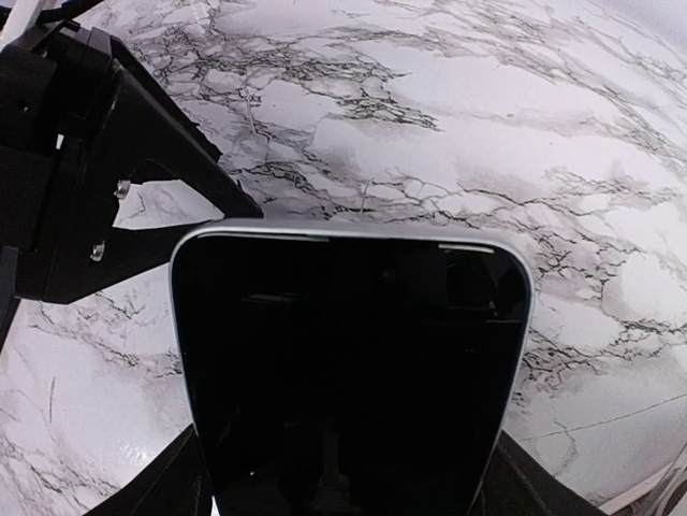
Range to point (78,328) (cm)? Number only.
18.4
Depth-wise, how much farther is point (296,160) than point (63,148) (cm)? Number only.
14.5
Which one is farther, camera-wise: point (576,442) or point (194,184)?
point (576,442)
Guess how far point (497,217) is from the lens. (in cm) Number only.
19.2
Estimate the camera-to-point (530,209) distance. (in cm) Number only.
19.3
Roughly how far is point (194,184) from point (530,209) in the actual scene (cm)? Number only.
17.9
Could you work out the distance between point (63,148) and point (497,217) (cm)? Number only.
19.8
